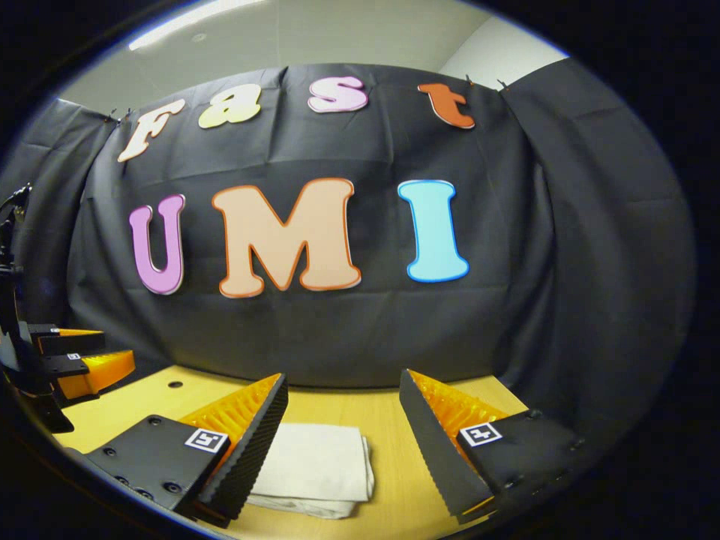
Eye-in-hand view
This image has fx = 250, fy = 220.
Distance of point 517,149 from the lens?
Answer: 0.589 m.
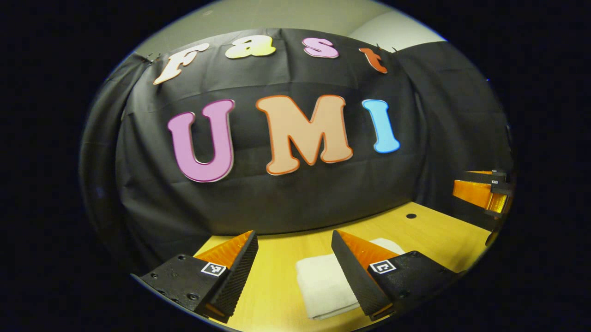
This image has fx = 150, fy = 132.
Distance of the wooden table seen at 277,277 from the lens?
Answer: 0.330 m.
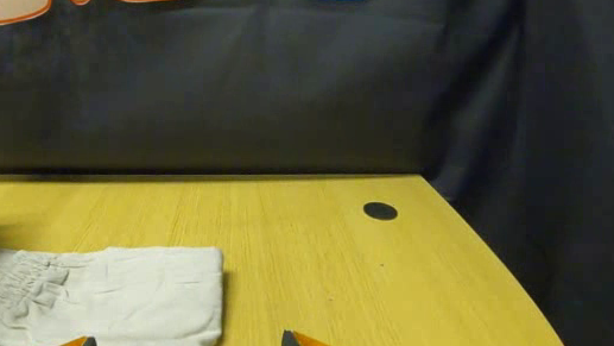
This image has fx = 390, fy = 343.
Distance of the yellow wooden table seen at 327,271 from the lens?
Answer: 0.455 m.
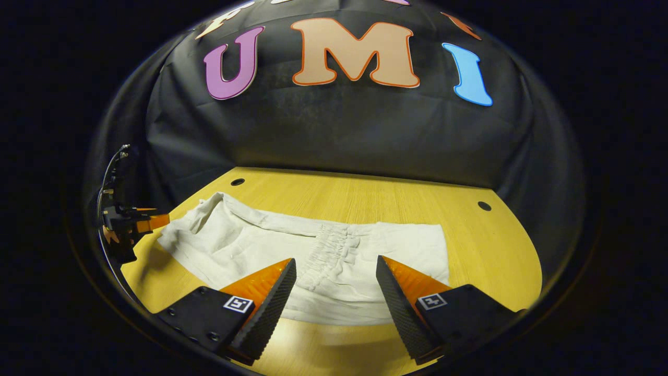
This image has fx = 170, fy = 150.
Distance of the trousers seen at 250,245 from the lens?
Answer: 0.283 m.
